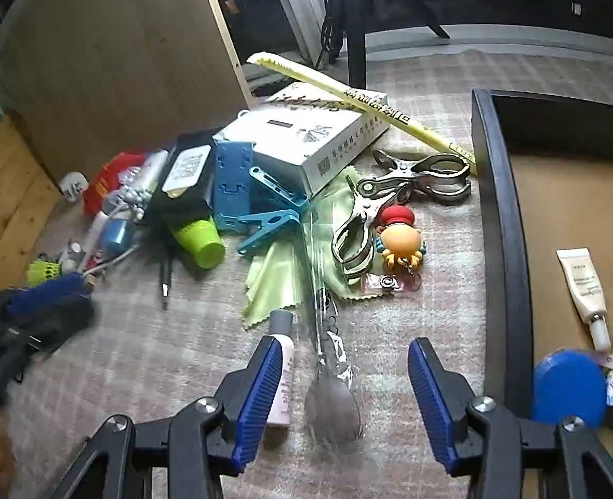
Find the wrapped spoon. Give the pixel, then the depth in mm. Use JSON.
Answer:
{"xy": [332, 408], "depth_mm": 155}

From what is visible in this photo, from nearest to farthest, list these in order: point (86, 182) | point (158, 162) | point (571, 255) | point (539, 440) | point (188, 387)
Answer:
point (539, 440), point (571, 255), point (188, 387), point (158, 162), point (86, 182)

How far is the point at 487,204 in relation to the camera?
0.169 m

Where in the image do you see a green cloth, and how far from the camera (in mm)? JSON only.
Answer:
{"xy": [276, 278], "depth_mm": 225}

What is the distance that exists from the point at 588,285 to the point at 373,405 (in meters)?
0.145

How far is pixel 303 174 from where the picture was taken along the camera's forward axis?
0.745 feet

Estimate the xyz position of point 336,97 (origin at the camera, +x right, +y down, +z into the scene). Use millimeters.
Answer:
(24, -140, 271)

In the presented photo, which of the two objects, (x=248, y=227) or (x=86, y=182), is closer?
(x=248, y=227)

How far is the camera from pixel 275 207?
0.817 feet

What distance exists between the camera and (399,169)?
225 millimetres

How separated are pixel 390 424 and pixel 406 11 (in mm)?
486

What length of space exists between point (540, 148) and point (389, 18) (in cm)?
31.1

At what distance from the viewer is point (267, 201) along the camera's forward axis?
255 millimetres

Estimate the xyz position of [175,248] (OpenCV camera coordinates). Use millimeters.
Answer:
(-127, -1, 291)

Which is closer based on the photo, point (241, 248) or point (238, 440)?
point (238, 440)

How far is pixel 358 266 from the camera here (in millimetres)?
199

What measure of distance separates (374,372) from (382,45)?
0.422 metres

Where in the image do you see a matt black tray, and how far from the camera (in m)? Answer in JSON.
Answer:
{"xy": [505, 247], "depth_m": 0.125}

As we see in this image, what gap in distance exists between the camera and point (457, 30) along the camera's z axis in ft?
1.111

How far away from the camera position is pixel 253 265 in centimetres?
23.9

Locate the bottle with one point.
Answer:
(284, 388)
